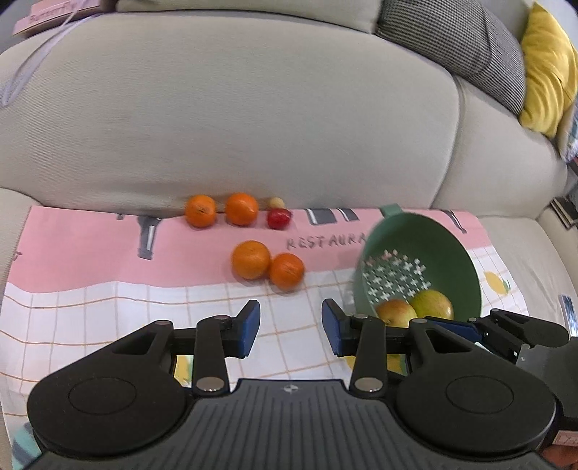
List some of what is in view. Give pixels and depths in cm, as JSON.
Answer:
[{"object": "sofa backrest", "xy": [235, 119], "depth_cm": 32.6}, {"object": "grey checked cushion", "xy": [462, 47], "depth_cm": 33.8}, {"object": "small red fruit", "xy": [279, 218], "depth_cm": 38.7}, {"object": "cloth", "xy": [108, 311], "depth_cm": 23.9}]

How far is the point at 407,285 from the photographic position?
0.385 meters

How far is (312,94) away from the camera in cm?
33.5

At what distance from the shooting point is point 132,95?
26.5cm

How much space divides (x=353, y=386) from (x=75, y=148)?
0.415m

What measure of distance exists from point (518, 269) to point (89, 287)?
0.824 metres

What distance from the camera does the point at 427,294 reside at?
32.4 centimetres

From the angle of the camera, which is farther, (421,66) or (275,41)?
(421,66)

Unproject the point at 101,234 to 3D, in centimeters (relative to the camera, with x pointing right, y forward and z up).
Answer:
(-26.0, 30.4, 0.7)

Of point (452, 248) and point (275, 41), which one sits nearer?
point (275, 41)

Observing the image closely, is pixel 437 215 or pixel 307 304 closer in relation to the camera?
pixel 307 304

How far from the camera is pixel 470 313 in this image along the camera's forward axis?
30.4 cm

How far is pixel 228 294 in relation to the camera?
316 millimetres

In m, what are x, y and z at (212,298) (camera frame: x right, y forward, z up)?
(-0.093, 0.308, -0.069)

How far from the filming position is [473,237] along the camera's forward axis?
19.30 inches

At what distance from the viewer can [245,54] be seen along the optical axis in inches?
11.23

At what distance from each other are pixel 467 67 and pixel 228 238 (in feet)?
1.861

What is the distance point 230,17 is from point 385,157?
1.080 ft
